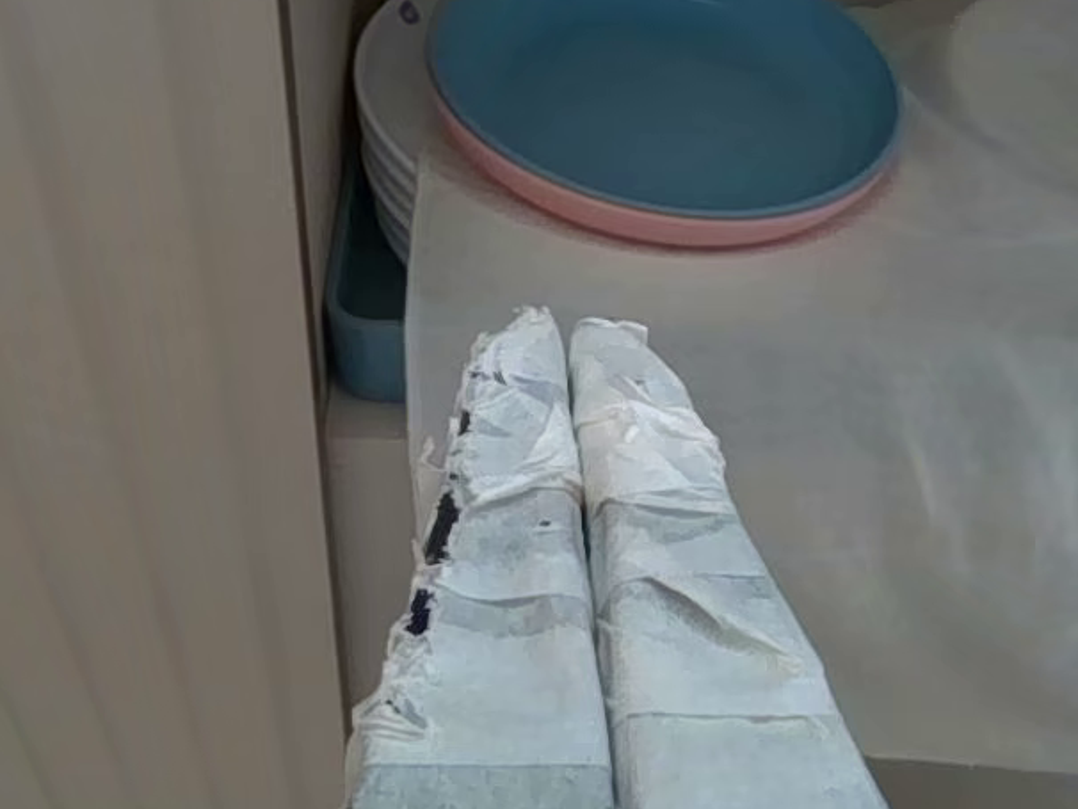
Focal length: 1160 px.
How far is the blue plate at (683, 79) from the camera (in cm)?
47.7
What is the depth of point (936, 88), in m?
0.53
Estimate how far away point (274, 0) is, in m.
0.30
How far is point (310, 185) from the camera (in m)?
0.37
